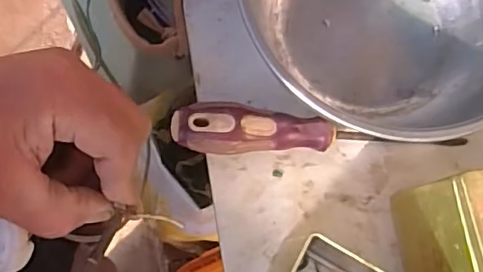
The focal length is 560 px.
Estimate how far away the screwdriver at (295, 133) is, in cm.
37.0
